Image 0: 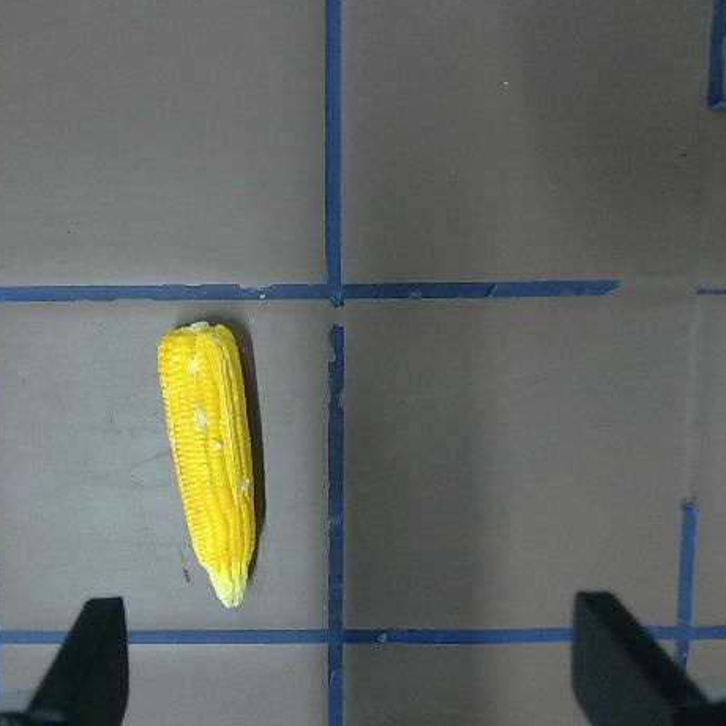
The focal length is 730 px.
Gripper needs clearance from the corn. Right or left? right
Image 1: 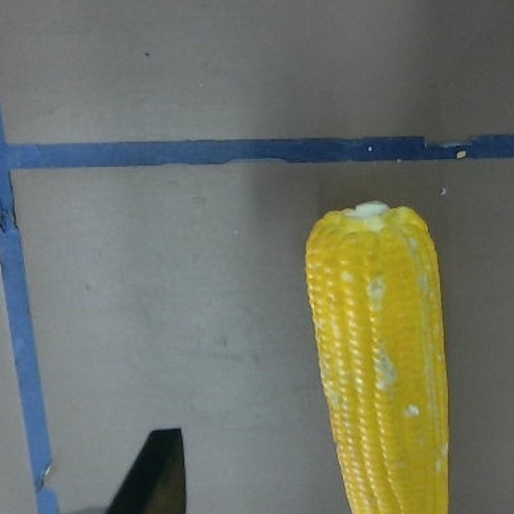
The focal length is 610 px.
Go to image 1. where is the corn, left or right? right
